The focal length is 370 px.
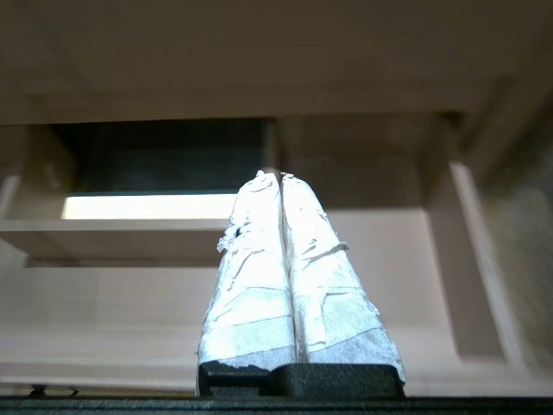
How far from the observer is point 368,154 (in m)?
0.632

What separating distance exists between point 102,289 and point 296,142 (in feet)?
1.238

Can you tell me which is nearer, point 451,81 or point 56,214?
point 451,81

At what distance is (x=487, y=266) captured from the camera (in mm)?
453

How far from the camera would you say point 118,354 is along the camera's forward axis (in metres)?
0.510

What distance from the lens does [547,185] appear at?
19.90 inches

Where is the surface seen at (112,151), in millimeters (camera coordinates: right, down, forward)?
(-326, -111, 709)

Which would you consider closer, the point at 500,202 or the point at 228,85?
the point at 228,85

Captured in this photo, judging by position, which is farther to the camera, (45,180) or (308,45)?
(45,180)

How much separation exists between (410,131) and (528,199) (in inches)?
7.24

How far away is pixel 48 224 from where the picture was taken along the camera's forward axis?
1.581 feet

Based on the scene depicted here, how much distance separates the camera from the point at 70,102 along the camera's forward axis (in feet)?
1.502

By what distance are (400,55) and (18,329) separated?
0.634m

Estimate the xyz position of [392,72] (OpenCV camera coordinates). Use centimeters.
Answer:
(12.9, -15.2, 43.0)

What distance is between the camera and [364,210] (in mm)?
608

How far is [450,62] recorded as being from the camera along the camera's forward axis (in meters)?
0.420

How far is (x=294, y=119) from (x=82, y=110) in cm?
29.0

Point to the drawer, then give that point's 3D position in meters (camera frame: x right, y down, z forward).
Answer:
(106, 294), at (-0.260, 0.133, 0.546)
